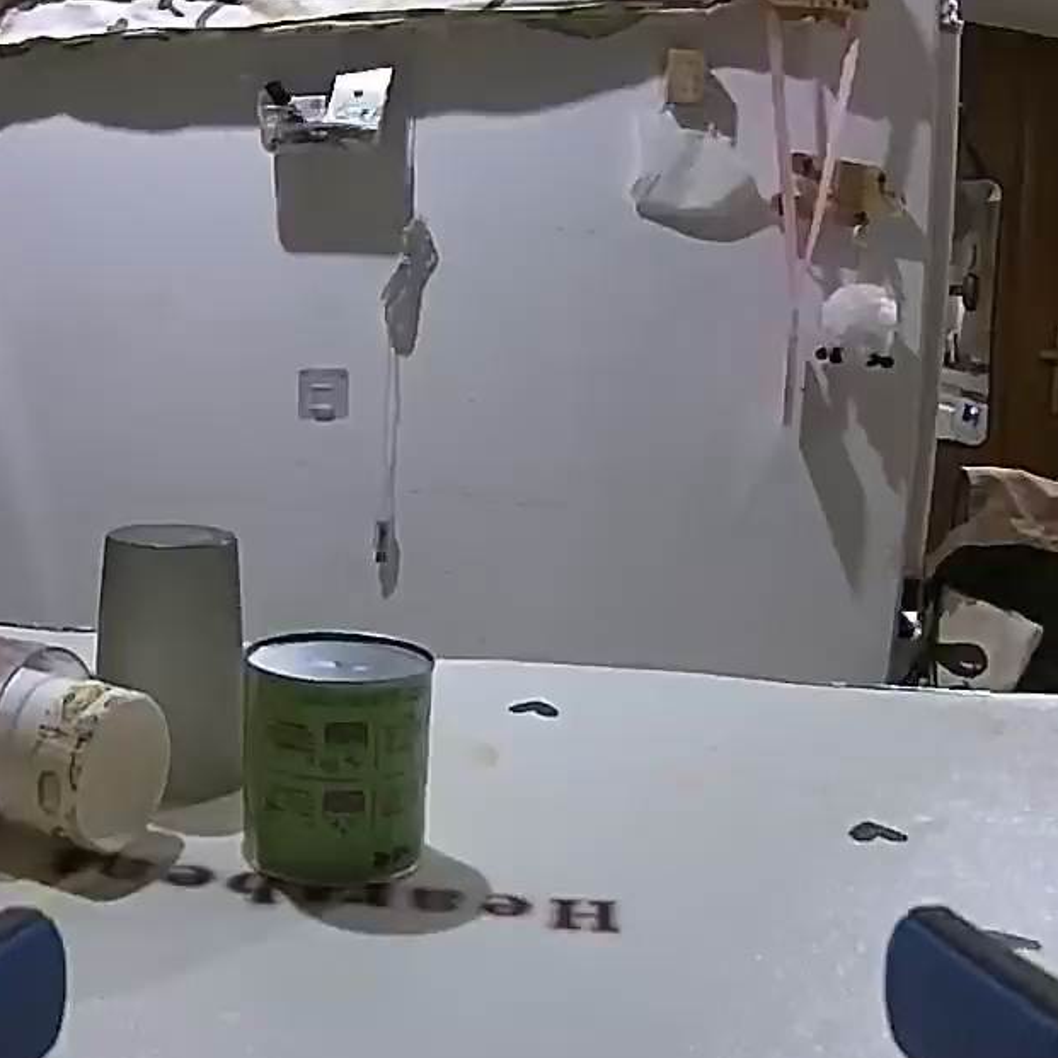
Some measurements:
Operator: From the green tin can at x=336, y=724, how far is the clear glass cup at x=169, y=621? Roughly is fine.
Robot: ~5 inches
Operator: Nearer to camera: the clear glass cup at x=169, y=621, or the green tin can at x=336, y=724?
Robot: the green tin can
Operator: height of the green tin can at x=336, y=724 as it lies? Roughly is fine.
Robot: ~3 inches
